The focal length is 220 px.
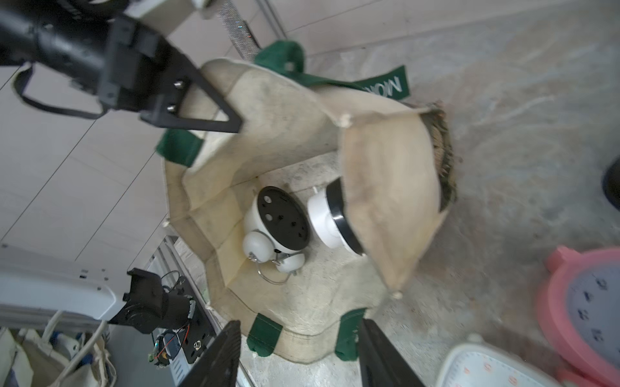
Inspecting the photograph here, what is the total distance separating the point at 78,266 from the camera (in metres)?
0.332

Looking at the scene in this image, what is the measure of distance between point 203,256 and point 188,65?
19.8 cm

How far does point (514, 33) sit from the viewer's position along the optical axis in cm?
34.5

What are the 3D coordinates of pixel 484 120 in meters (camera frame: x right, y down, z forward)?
(0.265, -0.113, 0.314)

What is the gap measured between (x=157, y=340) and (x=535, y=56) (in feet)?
2.660

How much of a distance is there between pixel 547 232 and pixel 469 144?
0.136 metres

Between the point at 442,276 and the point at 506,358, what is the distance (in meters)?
0.088

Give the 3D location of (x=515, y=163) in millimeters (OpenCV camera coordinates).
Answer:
(268, -47, 271)

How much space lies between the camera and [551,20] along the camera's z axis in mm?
321

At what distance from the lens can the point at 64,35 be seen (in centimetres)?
17.8

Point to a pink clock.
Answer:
(587, 308)

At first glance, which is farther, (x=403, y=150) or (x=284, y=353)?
(x=284, y=353)

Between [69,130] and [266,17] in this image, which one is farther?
[266,17]

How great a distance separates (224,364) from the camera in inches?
2.88

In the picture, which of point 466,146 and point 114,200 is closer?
point 466,146

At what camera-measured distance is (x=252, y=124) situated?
25.0 centimetres

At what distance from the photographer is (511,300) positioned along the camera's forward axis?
0.223 metres

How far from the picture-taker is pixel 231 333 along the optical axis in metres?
0.084
